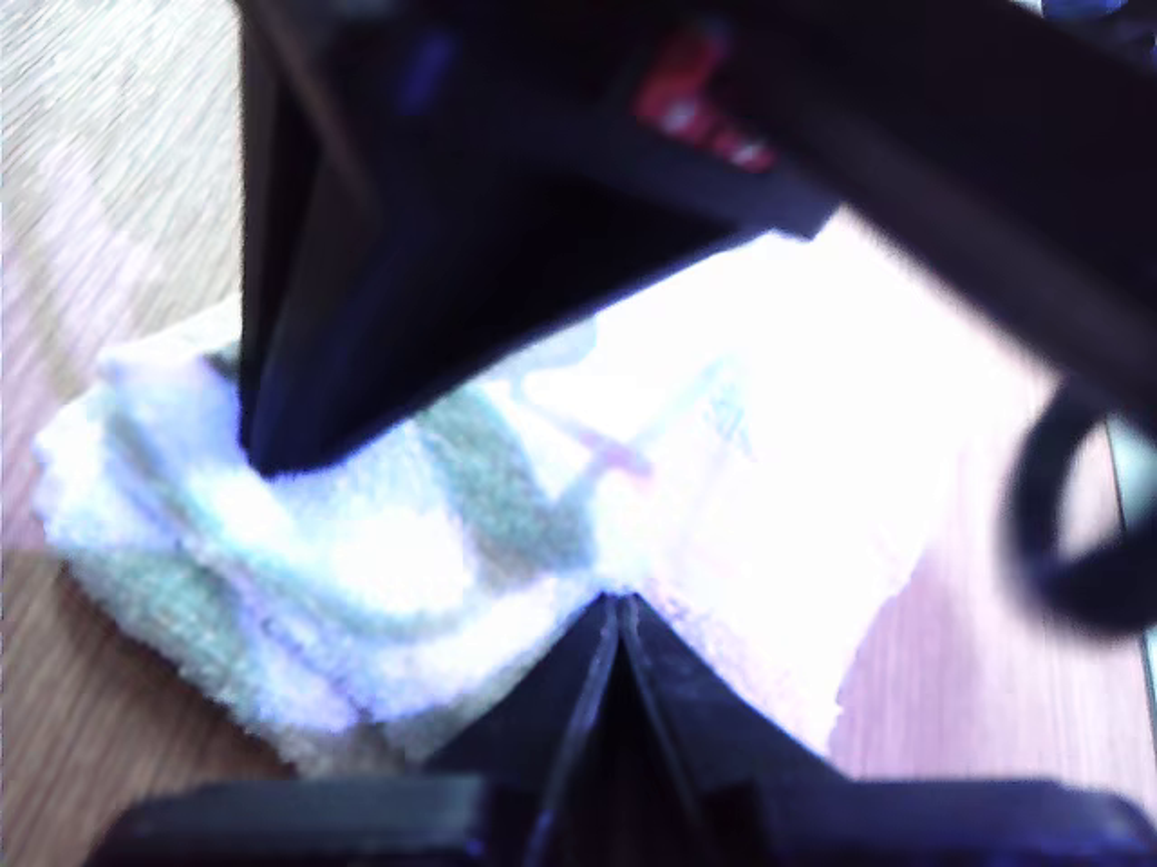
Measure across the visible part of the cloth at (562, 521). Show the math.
Real span ~ 17.1 cm
Edges: (84, 588), (951, 467)
Span in pixels = sqrt((951 - 84)**2 + (588 - 467)**2) = 875 px
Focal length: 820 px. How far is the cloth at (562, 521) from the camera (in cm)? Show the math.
Depth = focal length * real span / span in pixels = 820 * 17.1 / 875 = 16.0 cm
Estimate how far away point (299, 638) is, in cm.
11.6
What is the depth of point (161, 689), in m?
0.11
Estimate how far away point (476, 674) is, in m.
0.12
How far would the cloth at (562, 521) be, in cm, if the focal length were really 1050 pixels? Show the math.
Depth = focal length * real span / span in pixels = 1050 * 17.1 / 875 = 20.5 cm
